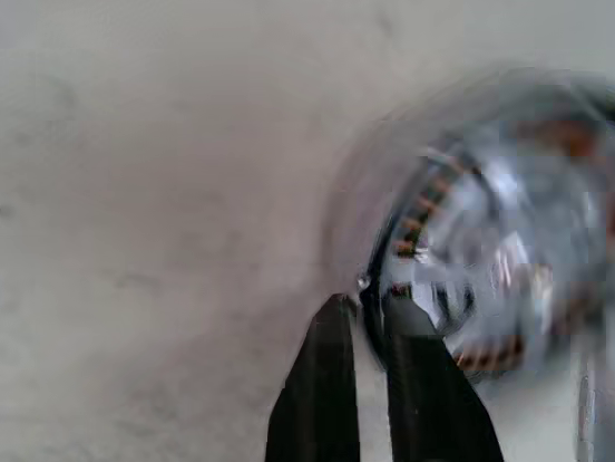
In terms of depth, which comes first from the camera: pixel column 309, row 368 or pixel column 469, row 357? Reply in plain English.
That would be pixel column 309, row 368.
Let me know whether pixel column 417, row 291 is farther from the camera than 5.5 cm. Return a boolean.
True
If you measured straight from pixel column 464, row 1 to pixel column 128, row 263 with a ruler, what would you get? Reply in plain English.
Approximately 10.3 cm.
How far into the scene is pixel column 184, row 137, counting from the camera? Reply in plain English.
Around 9.6 cm.
